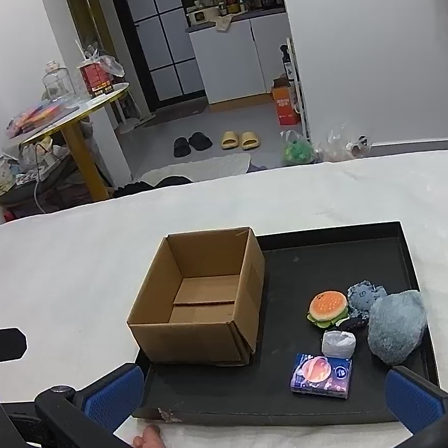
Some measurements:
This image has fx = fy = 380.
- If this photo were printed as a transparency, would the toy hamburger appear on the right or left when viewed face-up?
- Right.
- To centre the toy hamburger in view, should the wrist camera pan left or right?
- Right.
